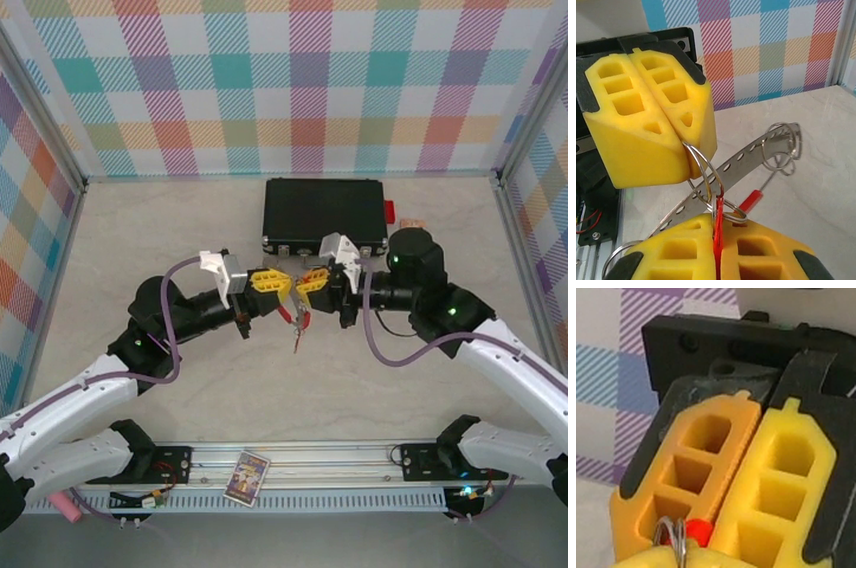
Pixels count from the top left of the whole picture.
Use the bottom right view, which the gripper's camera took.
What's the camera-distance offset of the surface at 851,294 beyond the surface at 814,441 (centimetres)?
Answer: 2.2 cm.
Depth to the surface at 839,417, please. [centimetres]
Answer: 13.1 cm.
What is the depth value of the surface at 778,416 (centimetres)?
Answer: 13.5 cm.
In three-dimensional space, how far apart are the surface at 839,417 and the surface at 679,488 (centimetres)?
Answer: 4.1 cm.
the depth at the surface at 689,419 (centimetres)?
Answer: 14.1 cm.
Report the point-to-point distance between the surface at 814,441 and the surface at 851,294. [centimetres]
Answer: 4.6 cm.
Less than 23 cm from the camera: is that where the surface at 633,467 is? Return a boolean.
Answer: True
